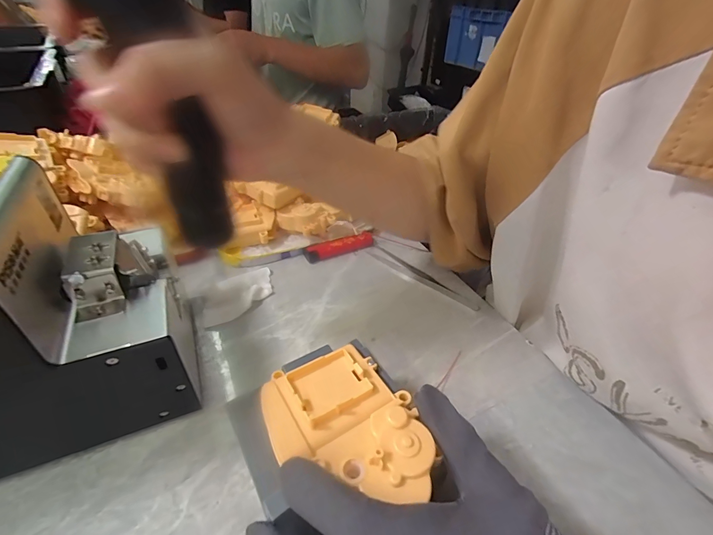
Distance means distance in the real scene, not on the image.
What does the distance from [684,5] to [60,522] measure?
0.40 m

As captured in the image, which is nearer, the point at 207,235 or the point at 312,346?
the point at 207,235

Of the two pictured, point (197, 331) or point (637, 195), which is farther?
point (197, 331)

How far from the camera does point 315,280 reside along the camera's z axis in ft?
1.20

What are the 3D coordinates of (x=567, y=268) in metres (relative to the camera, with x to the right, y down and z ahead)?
(0.137, 0.001, 0.234)

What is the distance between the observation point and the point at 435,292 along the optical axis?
1.166 feet

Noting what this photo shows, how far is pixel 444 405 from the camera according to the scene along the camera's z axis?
0.19 metres

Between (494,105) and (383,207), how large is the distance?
106mm

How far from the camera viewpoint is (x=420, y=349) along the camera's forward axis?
303 mm

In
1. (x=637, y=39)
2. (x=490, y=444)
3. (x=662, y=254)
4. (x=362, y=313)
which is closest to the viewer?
(x=637, y=39)

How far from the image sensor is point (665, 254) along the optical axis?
18.3 cm

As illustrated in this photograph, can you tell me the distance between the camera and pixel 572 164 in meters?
0.23

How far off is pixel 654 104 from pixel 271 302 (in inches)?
11.78

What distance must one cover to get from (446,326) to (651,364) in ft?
0.48

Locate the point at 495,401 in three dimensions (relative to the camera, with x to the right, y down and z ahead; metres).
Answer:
(0.103, 0.099, 0.267)

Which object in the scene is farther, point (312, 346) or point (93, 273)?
point (312, 346)

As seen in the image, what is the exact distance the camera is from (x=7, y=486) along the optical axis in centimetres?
21.4

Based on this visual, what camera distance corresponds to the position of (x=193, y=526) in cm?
20.2

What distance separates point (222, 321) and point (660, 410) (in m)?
0.32

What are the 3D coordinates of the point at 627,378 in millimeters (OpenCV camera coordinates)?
(165, 68, 220)

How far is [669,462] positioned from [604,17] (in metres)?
0.27

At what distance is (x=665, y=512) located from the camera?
0.21 m

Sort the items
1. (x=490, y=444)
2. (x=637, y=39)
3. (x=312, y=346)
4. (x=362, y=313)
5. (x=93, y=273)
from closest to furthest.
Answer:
(x=637, y=39) < (x=93, y=273) < (x=490, y=444) < (x=312, y=346) < (x=362, y=313)
